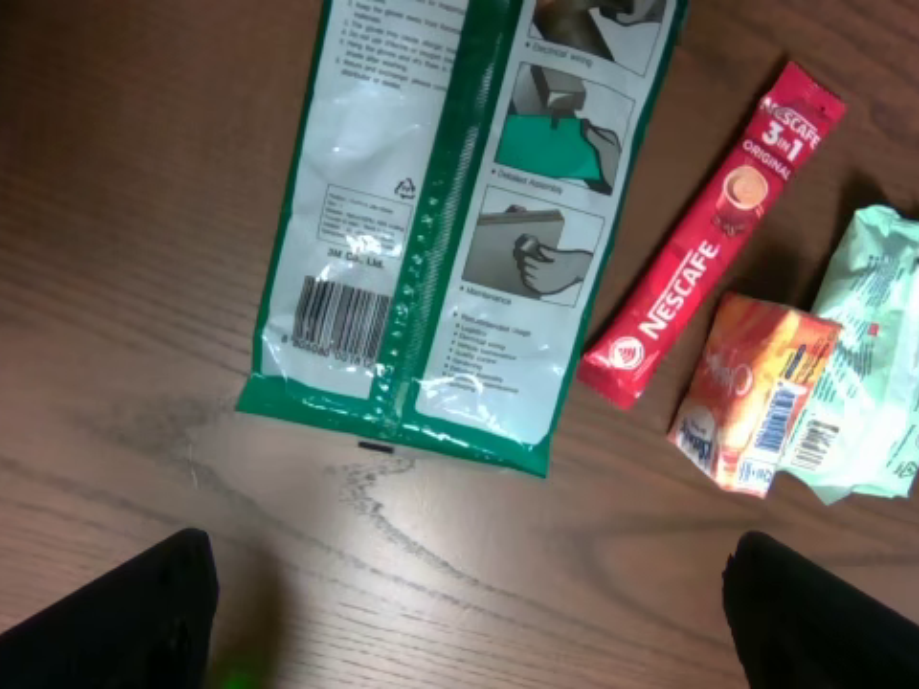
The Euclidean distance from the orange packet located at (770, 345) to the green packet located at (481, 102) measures 5.6 in.
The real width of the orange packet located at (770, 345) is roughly 1.8 in.
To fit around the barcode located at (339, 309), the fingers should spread 1.4 in.
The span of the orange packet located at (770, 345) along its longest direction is 2.8 in.
